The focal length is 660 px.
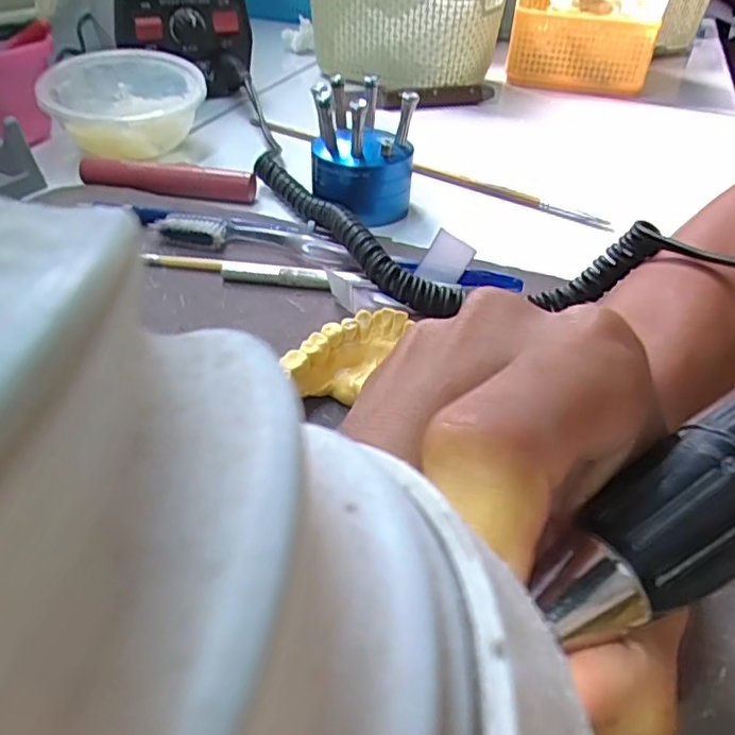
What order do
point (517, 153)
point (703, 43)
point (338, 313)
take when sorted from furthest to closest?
point (703, 43)
point (517, 153)
point (338, 313)

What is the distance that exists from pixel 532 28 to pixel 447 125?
13.2 centimetres

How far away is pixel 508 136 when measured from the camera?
1.862 ft

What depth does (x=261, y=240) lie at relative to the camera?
0.348 metres

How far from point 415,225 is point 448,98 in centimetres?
21.4

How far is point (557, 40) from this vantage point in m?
0.584

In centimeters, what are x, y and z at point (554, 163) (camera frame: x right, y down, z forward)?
(17.8, -19.4, 62.4)

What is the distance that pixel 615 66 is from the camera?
575 mm

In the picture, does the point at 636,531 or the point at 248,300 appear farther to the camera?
the point at 248,300

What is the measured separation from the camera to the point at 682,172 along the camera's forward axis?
2.093 ft

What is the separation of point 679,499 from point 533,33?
579mm

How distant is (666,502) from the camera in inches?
4.62

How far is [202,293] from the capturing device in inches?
12.25

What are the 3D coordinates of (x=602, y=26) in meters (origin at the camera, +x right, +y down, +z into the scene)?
(0.201, -0.291, 0.561)

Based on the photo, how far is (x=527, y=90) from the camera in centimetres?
60.7

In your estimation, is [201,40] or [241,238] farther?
[201,40]

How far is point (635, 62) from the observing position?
1.888 ft

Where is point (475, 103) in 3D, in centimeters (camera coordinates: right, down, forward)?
(9.1, -22.3, 55.5)

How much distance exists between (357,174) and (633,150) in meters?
0.371

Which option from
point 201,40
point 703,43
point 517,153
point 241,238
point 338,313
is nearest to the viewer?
point 338,313

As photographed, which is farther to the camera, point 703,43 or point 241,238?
point 703,43

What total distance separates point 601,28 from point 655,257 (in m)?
0.395

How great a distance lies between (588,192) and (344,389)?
1.697ft
